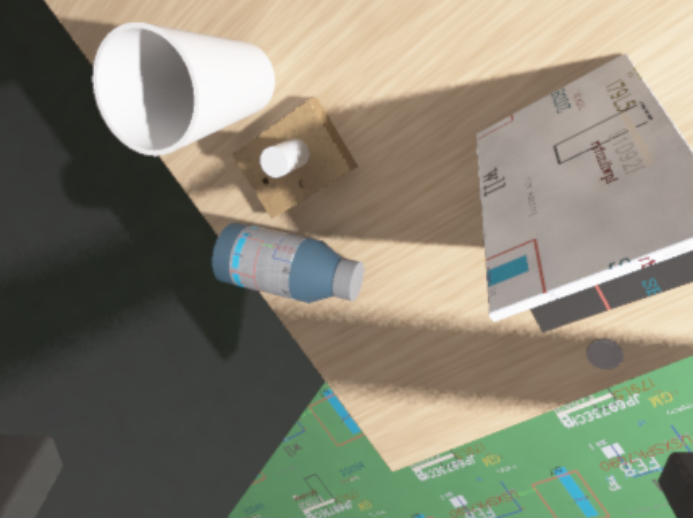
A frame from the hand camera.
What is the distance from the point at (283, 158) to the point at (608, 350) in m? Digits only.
0.257
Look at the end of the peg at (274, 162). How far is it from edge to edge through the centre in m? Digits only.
0.021
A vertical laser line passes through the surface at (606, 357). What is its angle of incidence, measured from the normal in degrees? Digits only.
0
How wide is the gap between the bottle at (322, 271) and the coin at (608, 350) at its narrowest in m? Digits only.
0.165
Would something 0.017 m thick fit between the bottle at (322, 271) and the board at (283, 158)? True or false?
false
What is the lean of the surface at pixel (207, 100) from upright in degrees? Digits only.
6
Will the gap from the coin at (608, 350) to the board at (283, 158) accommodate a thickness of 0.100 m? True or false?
true
